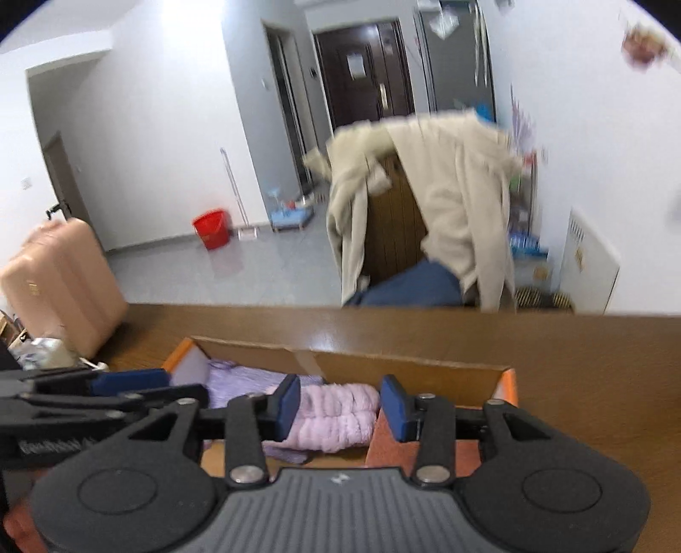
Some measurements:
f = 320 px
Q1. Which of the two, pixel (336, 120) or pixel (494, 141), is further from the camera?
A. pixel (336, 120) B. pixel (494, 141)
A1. A. pixel (336, 120)

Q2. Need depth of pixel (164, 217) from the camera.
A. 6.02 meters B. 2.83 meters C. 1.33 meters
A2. B. 2.83 meters

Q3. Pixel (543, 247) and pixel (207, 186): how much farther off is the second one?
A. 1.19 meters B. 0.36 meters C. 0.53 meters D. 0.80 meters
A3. A. 1.19 meters

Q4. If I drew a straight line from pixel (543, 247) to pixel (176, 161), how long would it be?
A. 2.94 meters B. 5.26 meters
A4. A. 2.94 meters

